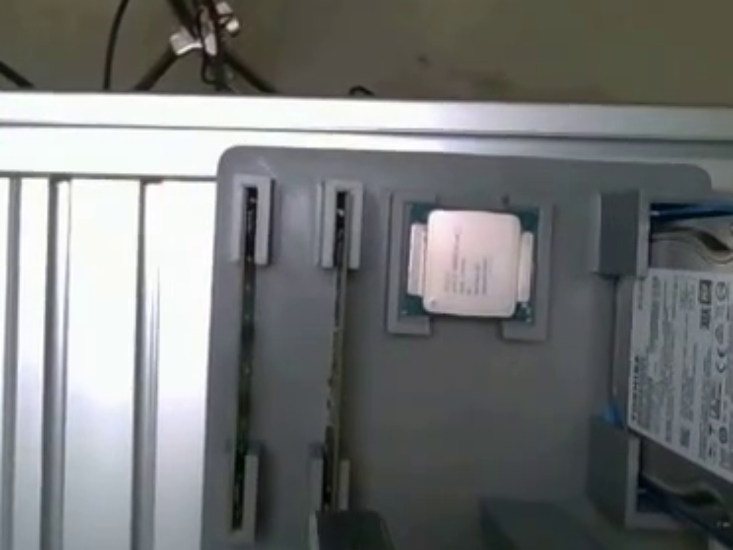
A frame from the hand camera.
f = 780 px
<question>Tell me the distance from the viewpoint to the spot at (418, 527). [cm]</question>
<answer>33 centimetres.</answer>
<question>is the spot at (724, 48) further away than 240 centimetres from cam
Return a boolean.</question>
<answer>False</answer>
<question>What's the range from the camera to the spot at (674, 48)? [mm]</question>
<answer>1244 millimetres.</answer>
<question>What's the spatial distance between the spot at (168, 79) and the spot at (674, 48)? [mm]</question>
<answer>782 millimetres.</answer>
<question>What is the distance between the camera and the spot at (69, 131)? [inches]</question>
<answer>13 inches.</answer>
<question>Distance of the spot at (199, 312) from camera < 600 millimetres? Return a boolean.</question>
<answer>True</answer>
